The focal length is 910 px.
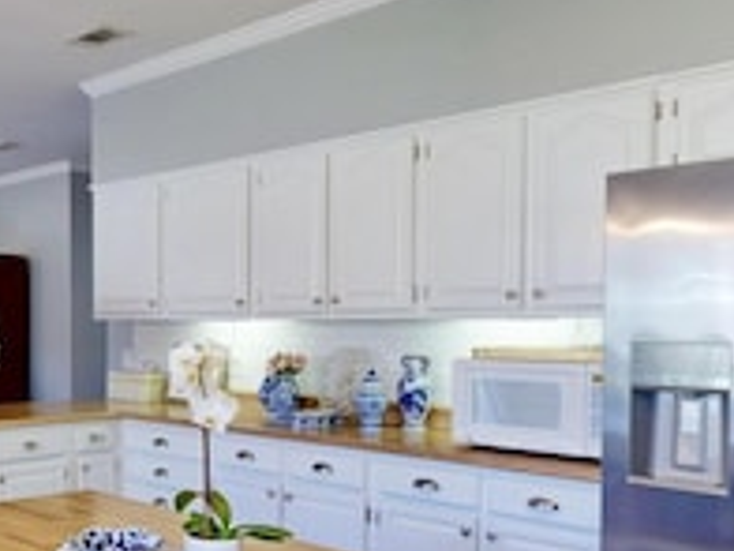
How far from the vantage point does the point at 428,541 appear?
11.1 feet

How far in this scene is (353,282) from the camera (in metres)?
4.01

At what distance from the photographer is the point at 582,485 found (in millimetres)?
3074

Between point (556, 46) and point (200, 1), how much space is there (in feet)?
4.53

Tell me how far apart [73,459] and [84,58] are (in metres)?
2.02

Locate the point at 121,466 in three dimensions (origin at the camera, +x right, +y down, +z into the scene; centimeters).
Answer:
(-123, 95, 435)

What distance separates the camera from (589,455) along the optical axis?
3.23 metres

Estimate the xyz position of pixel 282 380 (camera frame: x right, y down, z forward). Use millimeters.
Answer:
(-414, 472, 4130)

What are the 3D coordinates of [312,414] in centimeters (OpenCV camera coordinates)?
(-28, 61, 409)

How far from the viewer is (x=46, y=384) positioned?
7.16 m

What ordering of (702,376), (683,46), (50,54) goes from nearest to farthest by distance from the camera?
(702,376) < (683,46) < (50,54)

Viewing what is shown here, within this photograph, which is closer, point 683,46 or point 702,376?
point 702,376

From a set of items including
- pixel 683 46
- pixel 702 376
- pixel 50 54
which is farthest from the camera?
pixel 50 54

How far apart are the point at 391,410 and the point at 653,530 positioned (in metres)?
1.51

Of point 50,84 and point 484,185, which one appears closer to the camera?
point 484,185

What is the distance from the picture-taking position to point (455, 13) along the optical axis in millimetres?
3837

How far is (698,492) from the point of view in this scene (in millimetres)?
2755

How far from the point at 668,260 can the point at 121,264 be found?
2.93 meters

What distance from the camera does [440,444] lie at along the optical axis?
3.61m

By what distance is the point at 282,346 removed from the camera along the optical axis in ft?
15.3

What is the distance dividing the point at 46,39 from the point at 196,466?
2.12 meters

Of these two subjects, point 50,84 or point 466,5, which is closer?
point 466,5

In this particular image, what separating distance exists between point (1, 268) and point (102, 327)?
1.00 m
